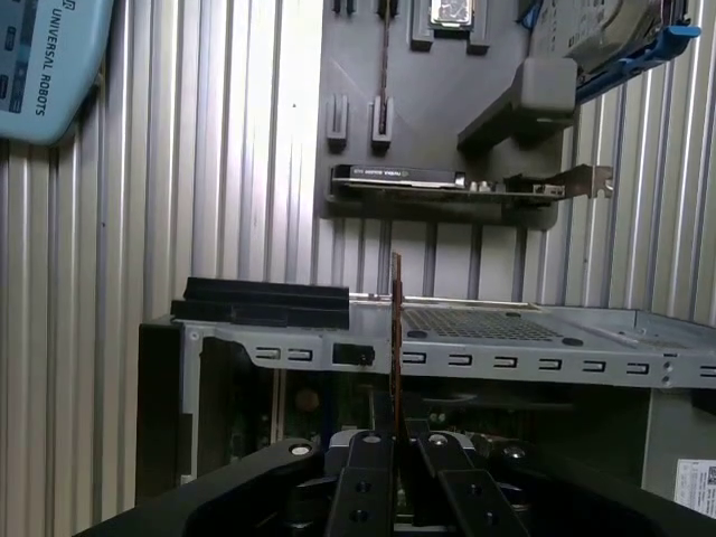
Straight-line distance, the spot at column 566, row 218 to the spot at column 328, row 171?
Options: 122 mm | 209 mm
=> 209 mm
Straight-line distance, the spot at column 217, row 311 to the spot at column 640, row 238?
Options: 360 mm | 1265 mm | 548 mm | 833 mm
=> 360 mm
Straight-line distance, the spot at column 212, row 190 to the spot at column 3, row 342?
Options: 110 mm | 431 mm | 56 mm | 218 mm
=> 218 mm
